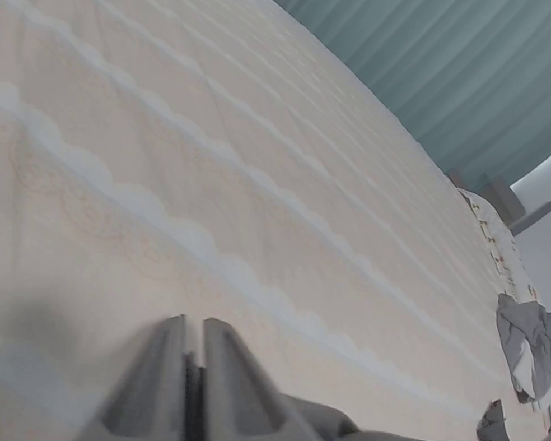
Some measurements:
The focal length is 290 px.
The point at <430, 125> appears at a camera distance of 1522 mm.
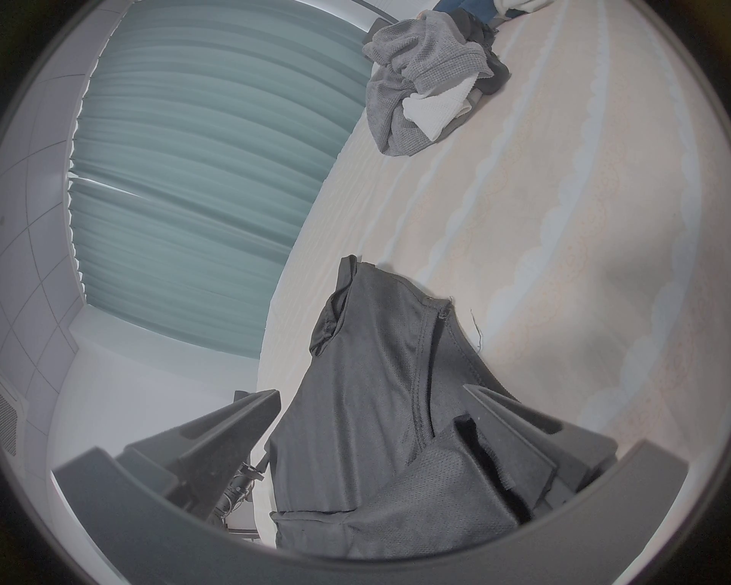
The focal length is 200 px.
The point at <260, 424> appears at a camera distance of 72 mm.
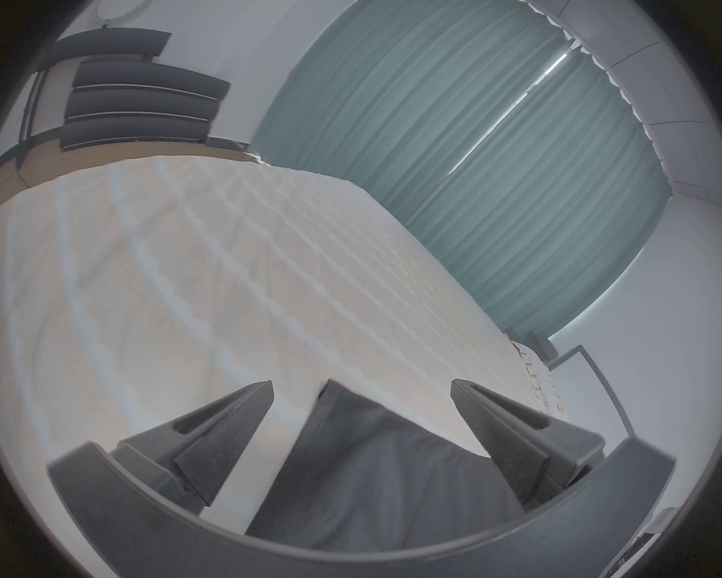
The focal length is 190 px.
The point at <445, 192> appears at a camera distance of 1236 mm.
